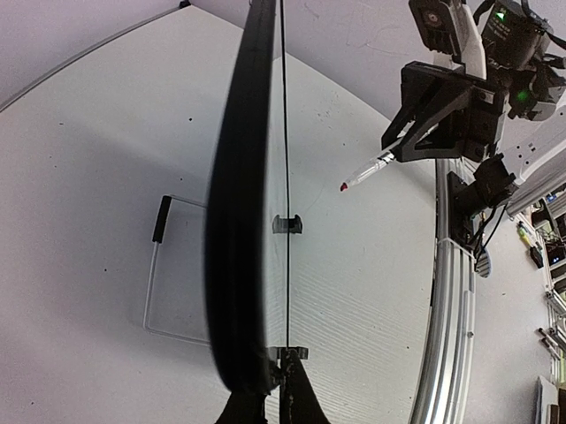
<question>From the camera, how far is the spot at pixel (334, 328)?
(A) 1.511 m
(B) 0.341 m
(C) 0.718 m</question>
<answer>B</answer>
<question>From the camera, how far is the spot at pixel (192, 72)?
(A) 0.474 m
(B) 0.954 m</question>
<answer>A</answer>
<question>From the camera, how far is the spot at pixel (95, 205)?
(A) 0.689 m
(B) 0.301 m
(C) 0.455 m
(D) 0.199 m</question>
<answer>B</answer>
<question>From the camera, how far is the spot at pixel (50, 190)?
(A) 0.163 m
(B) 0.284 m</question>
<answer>B</answer>
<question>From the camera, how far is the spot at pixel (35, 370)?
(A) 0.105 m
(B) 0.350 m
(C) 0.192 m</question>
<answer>C</answer>
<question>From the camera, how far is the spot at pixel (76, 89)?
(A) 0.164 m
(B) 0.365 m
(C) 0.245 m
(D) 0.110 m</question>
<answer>B</answer>
